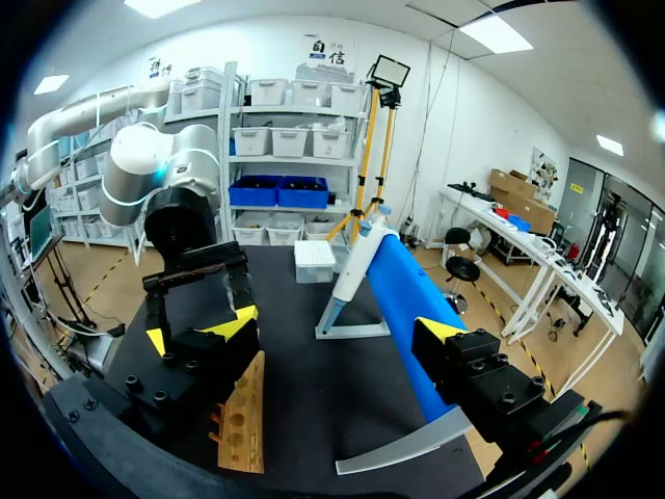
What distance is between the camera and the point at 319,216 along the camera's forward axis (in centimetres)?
234.6

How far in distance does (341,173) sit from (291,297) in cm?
195.9

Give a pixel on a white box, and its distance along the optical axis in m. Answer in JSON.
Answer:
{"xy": [313, 261], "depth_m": 0.580}

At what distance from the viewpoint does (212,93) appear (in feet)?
4.473

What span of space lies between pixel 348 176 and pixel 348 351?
6.855ft

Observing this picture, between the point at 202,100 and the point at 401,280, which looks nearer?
the point at 401,280

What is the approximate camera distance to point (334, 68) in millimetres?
1731

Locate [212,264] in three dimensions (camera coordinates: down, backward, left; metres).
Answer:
(0.023, -0.209, 0.134)

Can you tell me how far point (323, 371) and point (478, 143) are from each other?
3187mm

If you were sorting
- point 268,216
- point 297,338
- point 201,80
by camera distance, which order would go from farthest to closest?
point 268,216 > point 201,80 > point 297,338

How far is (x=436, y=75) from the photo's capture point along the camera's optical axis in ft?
6.071

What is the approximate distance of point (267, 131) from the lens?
59.03 inches

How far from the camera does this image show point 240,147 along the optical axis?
151.3 centimetres

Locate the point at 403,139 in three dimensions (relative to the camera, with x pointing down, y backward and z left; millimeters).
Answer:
(-1160, -2199, -750)

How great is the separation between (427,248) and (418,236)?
0.264 meters

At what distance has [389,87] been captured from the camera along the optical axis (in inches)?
53.36

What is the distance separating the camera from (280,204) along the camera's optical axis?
176.6 centimetres

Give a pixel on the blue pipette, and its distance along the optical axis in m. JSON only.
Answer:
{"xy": [358, 260], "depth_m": 0.286}

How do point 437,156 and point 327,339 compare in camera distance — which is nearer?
point 327,339
